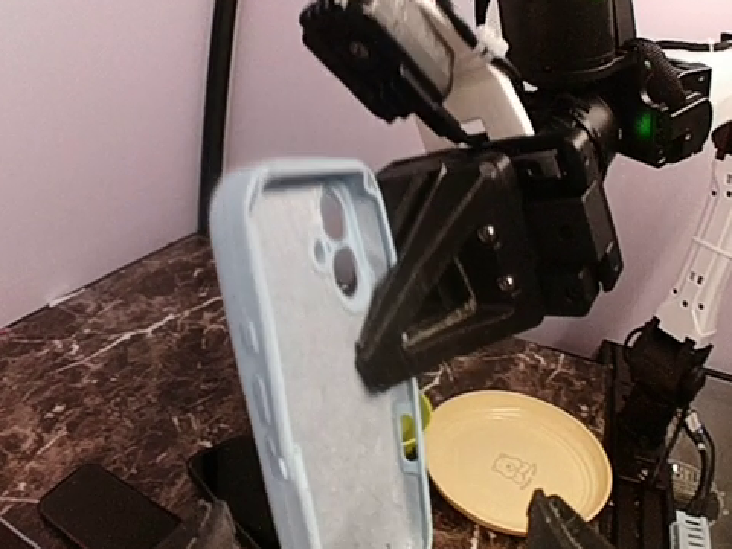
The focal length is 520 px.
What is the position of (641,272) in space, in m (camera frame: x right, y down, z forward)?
(0.408, 0.000, 0.704)

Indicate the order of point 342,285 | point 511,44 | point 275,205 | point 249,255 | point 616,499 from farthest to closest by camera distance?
point 616,499 → point 511,44 → point 342,285 → point 275,205 → point 249,255

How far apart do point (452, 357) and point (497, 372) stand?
50.3cm

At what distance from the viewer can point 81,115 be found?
0.615 meters

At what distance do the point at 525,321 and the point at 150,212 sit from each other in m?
0.758

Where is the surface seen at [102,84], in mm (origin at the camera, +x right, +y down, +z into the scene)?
(-367, -260, 631)

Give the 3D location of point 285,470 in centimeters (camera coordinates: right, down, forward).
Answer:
(-1.7, 4.3, 10.8)

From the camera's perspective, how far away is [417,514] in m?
0.182

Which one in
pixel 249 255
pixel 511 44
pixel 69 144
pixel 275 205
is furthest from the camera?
pixel 69 144

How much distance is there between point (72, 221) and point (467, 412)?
22.75 inches

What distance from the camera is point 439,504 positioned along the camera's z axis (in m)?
0.449

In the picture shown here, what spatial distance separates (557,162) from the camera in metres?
0.172

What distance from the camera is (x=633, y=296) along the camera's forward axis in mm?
722

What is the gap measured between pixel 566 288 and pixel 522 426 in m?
0.404

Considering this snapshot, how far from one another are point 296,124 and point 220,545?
2.685 feet

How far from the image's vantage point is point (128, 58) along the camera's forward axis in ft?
2.159

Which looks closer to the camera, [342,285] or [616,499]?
[342,285]

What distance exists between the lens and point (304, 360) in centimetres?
13.1

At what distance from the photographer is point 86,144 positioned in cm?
63.8

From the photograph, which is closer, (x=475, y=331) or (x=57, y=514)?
(x=475, y=331)

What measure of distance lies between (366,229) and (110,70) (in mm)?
648

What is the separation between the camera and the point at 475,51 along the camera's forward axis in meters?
0.173
